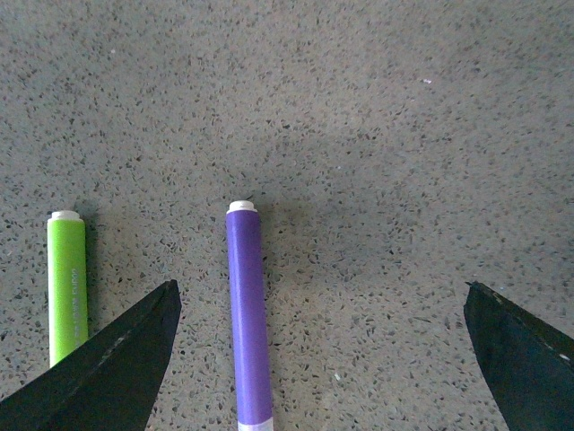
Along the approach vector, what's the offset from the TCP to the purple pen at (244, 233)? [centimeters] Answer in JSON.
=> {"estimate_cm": 6.4}
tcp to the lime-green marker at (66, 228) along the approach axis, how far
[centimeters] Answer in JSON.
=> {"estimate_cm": 6.7}
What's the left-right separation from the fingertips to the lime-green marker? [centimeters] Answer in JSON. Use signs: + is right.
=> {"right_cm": -11.3}
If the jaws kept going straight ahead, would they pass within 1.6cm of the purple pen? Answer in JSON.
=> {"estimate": false}
